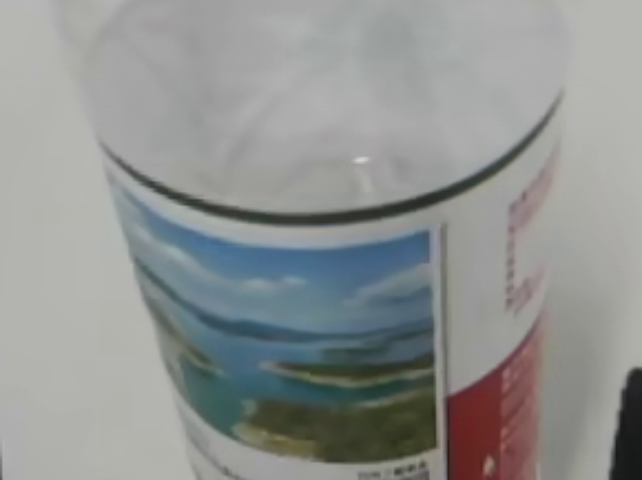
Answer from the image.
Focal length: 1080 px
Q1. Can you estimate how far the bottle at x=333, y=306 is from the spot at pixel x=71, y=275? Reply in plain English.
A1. Measured in 3D, the distance from the spot at pixel x=71, y=275 to the bottle at x=333, y=306 is 17.8cm.

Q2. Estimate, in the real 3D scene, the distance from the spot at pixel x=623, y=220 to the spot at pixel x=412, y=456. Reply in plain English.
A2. The distance of the spot at pixel x=623, y=220 from the spot at pixel x=412, y=456 is about 15.9cm.

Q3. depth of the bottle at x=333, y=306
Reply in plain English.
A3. From the viewpoint of this photo, the bottle at x=333, y=306 is 13.3cm away.

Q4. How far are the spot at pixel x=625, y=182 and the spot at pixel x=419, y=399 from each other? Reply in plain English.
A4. A straight line from the spot at pixel x=625, y=182 to the spot at pixel x=419, y=399 would be 17.7cm long.

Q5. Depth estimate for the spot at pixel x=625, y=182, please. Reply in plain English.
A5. By my estimate, the spot at pixel x=625, y=182 is 30.3cm from the camera.

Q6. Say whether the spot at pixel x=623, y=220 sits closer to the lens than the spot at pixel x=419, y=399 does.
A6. no

